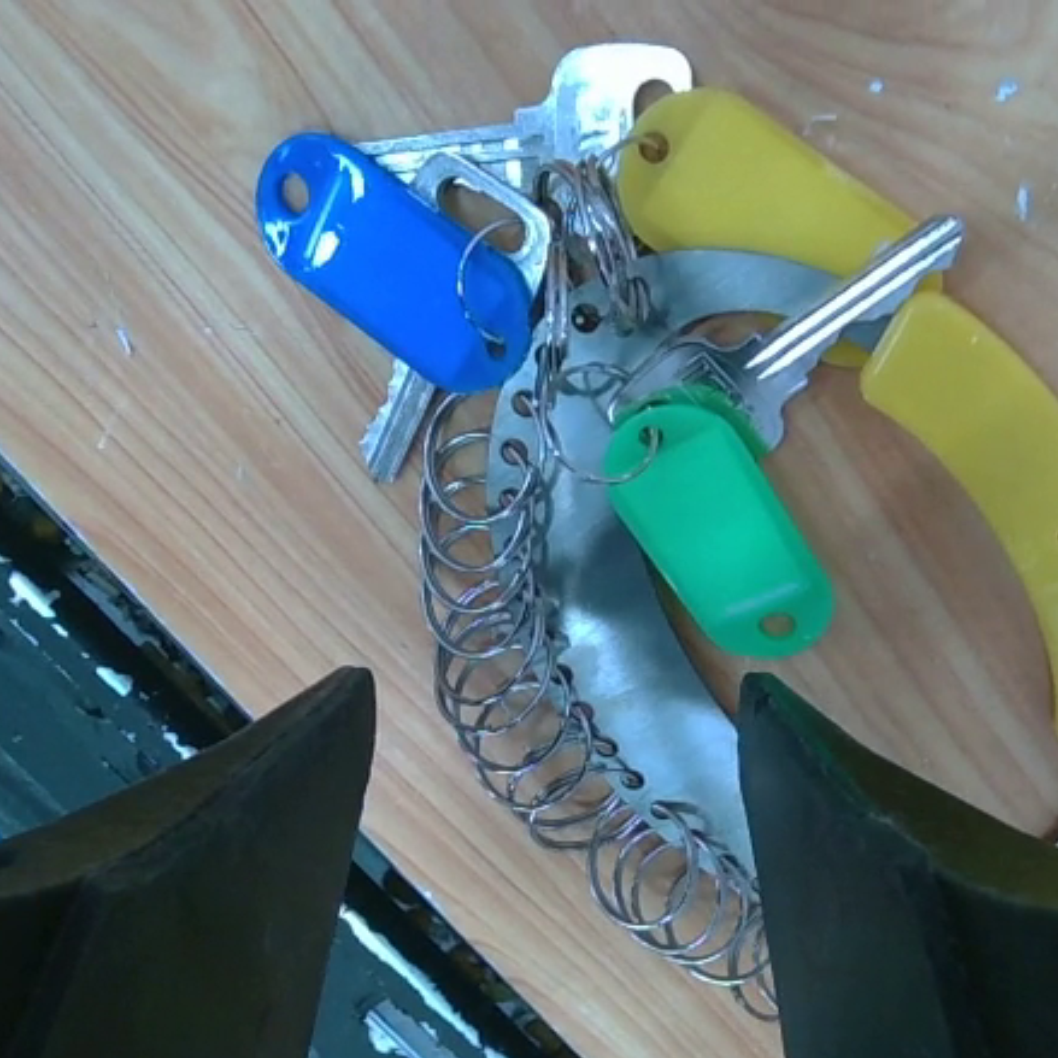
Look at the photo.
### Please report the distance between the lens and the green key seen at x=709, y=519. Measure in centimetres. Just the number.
14

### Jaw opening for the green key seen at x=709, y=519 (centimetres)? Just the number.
2

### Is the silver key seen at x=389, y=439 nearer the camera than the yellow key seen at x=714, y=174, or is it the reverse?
yellow key

